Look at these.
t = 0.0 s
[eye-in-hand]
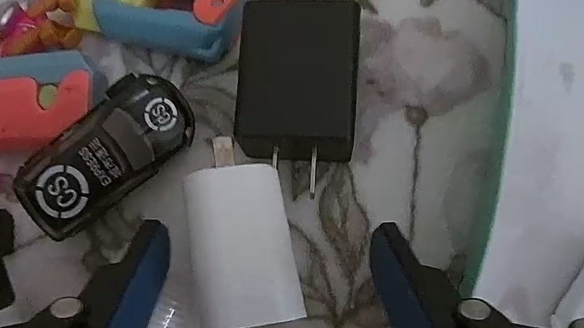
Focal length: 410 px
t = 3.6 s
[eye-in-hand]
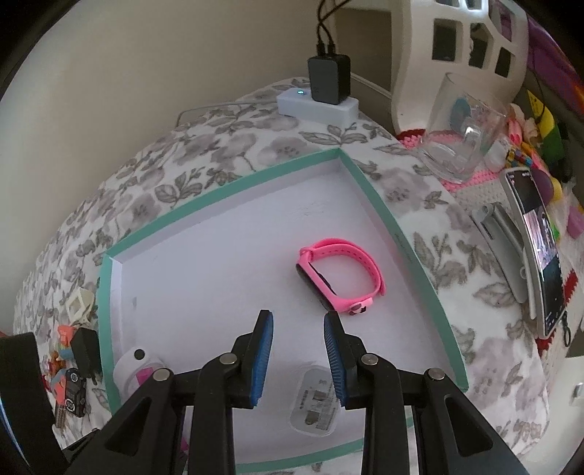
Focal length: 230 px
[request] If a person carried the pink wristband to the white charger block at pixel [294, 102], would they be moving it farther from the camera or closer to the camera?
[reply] farther
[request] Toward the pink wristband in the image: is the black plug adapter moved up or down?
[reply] down
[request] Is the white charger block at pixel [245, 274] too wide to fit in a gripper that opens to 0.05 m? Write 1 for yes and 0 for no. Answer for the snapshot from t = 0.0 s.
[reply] 0
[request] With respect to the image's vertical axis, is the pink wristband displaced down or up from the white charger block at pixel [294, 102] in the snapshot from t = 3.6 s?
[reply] down
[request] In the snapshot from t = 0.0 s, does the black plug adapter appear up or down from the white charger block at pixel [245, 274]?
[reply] up
